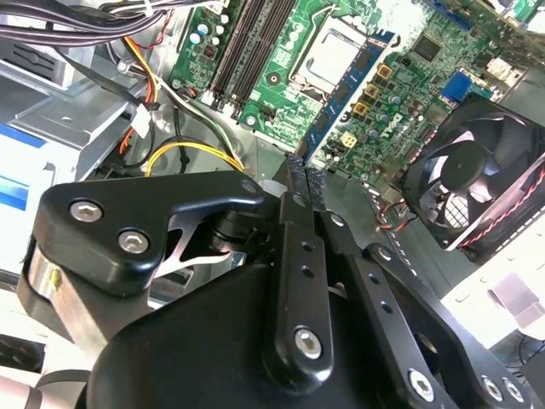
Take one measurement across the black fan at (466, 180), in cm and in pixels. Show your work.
Physical span ~ 9.2 cm
Edges: (430, 229), (516, 115)
Span in the image = sqrt((516 - 430)**2 + (229 - 115)**2) = 143 px
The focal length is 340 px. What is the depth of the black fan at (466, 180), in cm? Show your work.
Distance from the camera = focal length * physical span / span in the image = 340 * 9.2 / 143 = 21.9 cm
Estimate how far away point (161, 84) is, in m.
0.280
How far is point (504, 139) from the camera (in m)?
0.221
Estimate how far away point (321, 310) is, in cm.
7.2
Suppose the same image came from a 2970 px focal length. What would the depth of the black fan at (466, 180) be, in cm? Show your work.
Distance from the camera = focal length * physical span / span in the image = 2970 * 9.2 / 143 = 191.1 cm
